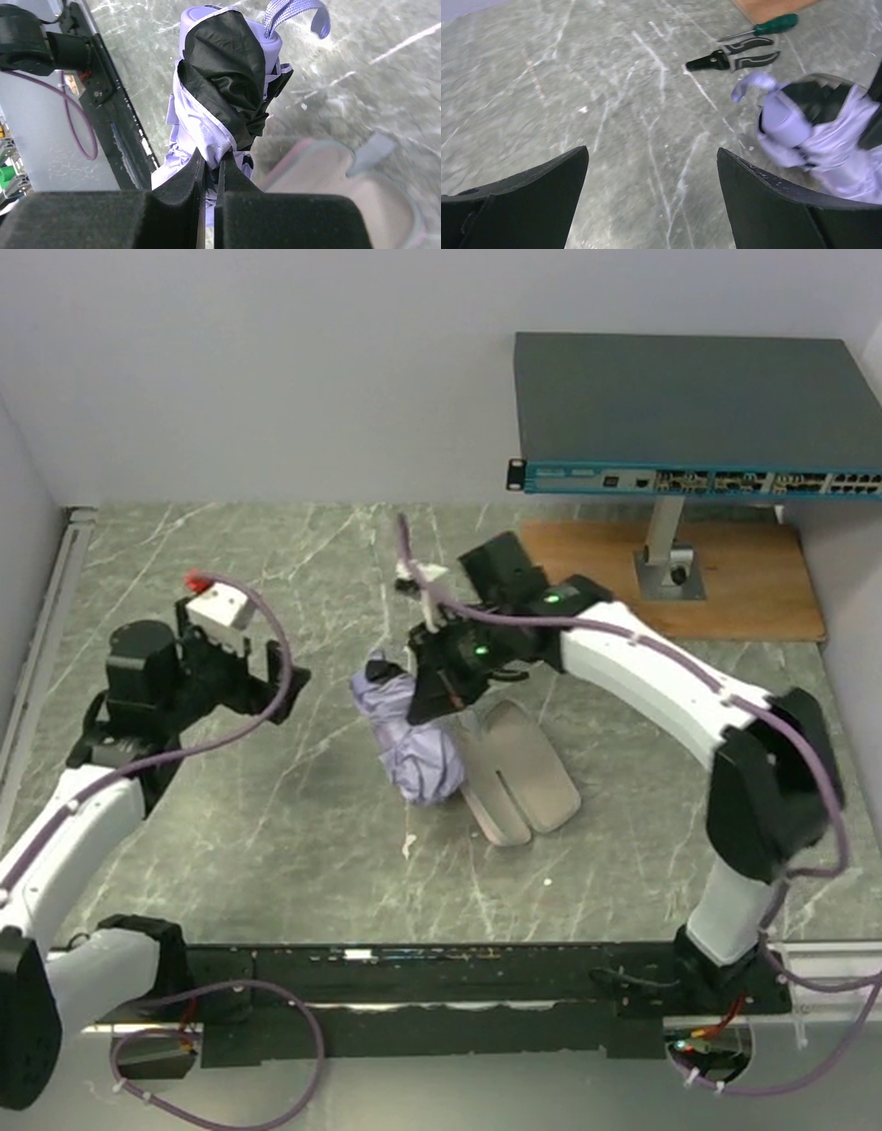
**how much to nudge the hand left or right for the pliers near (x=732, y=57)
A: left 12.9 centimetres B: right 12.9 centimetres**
B

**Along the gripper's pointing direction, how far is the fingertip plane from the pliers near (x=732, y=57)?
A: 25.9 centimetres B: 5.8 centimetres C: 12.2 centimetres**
A

